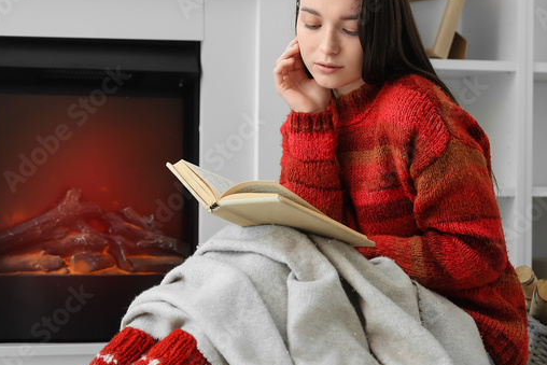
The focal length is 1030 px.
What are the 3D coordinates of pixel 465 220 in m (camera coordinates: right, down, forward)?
(0.28, 0.06, 1.51)

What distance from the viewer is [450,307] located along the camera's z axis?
1525mm

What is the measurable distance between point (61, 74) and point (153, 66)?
194mm

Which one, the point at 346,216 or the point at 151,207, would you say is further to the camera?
the point at 151,207

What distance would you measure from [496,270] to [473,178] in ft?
0.48

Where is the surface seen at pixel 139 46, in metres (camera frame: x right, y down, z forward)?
(-0.29, -0.29, 2.22)

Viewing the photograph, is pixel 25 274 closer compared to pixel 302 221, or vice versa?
pixel 302 221

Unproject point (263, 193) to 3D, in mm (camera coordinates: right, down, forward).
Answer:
(-14, 15, 1403)

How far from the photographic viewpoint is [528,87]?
2.46 metres

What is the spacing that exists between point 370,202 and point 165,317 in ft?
1.26

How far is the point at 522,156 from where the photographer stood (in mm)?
2429

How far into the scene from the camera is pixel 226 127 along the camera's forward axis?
2.24 m

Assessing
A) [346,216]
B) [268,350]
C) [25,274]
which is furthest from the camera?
[25,274]

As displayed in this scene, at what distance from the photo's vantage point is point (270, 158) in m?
2.24

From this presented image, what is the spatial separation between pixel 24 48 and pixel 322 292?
1038 mm

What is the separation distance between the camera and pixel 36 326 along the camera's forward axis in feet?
7.01

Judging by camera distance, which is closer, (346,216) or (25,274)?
(346,216)

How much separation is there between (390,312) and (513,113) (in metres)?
1.13

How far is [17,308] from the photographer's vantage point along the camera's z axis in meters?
2.14

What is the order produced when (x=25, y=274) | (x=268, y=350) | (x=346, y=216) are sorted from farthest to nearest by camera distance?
(x=25, y=274) → (x=346, y=216) → (x=268, y=350)

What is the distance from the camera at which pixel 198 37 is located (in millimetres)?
2237

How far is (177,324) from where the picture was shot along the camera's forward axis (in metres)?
1.44

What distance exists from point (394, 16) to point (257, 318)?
0.54 m
